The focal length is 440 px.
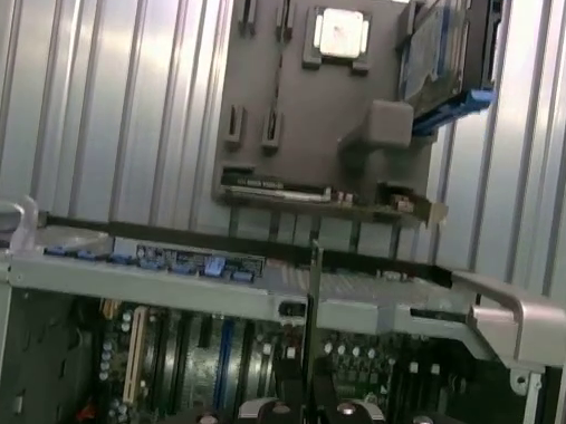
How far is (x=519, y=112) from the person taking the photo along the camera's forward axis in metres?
0.435

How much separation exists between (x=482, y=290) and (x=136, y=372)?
30.6 centimetres

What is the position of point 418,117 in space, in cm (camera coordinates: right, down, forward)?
(11.0, -7.7, 35.6)

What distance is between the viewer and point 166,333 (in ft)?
1.355

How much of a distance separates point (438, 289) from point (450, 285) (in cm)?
2.0

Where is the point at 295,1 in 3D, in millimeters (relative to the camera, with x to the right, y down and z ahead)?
(11, -194, 402)

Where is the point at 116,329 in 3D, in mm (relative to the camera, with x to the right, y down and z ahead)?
(-157, 111, 414)

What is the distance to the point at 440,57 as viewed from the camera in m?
0.313

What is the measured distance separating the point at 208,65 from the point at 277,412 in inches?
14.94

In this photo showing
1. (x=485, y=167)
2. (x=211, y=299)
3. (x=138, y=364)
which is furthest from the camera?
(x=485, y=167)

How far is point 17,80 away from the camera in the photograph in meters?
0.421

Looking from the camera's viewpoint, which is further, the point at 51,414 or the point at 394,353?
the point at 394,353

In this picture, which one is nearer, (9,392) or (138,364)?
(9,392)

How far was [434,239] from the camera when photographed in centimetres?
43.5

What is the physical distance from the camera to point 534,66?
43.5 cm

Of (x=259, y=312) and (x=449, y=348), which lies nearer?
(x=259, y=312)

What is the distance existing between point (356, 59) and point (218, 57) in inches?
5.26

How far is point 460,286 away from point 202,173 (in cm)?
25.4

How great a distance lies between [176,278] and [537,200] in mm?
365

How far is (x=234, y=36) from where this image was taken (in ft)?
1.368

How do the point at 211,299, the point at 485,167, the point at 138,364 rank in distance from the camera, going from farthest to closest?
the point at 485,167 → the point at 138,364 → the point at 211,299

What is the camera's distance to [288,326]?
41.3 centimetres

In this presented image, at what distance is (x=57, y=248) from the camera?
0.293m
